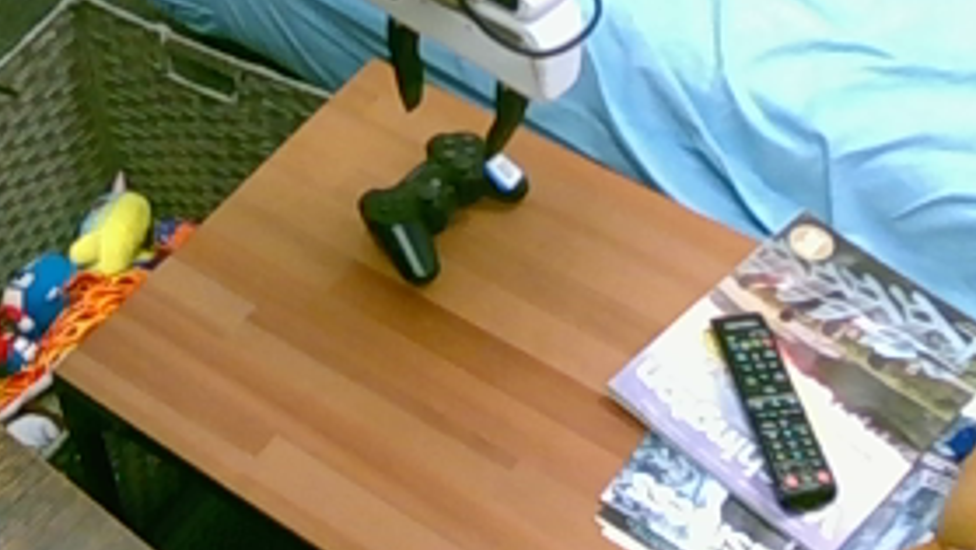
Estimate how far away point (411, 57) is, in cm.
109.0
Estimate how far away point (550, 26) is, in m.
0.948
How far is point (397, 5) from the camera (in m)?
1.055
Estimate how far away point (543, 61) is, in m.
0.958
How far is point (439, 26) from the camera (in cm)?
103.0
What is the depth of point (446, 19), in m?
1.020
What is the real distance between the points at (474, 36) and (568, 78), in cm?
7.6
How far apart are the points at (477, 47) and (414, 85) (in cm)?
11.3
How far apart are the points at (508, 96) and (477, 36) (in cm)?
5.4
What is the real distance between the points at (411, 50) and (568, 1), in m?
0.164
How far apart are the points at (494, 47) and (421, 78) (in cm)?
13.0
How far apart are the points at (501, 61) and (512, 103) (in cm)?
4.6
